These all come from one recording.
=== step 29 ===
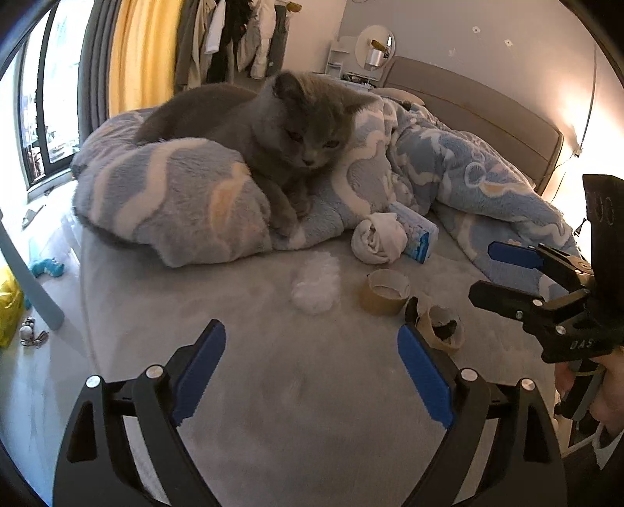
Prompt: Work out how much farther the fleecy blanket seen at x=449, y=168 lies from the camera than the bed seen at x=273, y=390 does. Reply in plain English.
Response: The fleecy blanket seen at x=449, y=168 sits deeper in the scene than the bed seen at x=273, y=390, by 18 cm.

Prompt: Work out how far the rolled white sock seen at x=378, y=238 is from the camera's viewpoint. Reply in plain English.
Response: From the lens, the rolled white sock seen at x=378, y=238 is about 24 cm away.

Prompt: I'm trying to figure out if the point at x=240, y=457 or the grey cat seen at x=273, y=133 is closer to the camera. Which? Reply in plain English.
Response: Out of the point at x=240, y=457 and the grey cat seen at x=273, y=133, closest to the camera is the point at x=240, y=457.

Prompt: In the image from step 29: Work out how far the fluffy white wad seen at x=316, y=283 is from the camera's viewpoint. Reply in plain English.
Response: The z-distance from the camera to the fluffy white wad seen at x=316, y=283 is 19 cm.

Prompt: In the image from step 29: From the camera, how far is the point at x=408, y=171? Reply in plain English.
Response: The point at x=408, y=171 lies at roughly 37 cm from the camera.

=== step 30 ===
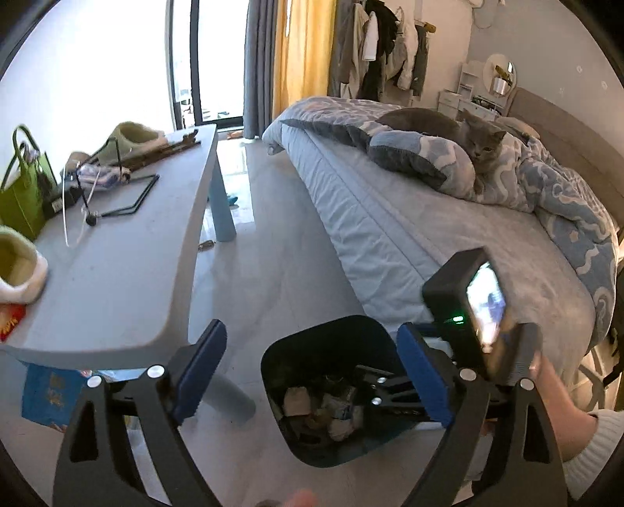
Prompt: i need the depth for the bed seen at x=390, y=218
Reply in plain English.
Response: The camera is separated from the bed seen at x=390, y=218 by 41 cm.

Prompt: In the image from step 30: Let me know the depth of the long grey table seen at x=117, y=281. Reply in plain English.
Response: Relative to the camera, the long grey table seen at x=117, y=281 sits at a depth of 21 cm.

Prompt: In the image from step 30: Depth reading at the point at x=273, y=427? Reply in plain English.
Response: The distance from the camera to the point at x=273, y=427 is 48 cm.

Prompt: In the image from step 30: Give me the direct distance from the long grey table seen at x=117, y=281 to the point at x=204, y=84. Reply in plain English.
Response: Measured in 3D, the distance from the long grey table seen at x=117, y=281 to the point at x=204, y=84 is 223 cm.

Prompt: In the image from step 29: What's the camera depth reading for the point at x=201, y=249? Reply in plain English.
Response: The distance from the camera to the point at x=201, y=249 is 17 cm.

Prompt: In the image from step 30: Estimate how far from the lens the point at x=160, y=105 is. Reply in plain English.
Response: Relative to the camera, the point at x=160, y=105 sits at a depth of 132 cm.

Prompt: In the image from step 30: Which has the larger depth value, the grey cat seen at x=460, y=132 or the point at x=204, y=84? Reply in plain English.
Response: Of the grey cat seen at x=460, y=132 and the point at x=204, y=84, the one farther from the camera is the point at x=204, y=84.

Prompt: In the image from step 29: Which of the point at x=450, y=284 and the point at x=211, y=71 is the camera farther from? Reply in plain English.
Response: Between the point at x=450, y=284 and the point at x=211, y=71, the one lying at greater depth is the point at x=211, y=71.

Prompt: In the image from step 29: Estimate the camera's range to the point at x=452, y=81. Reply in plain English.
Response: Along the camera's viewing axis, the point at x=452, y=81 is 122 cm out.

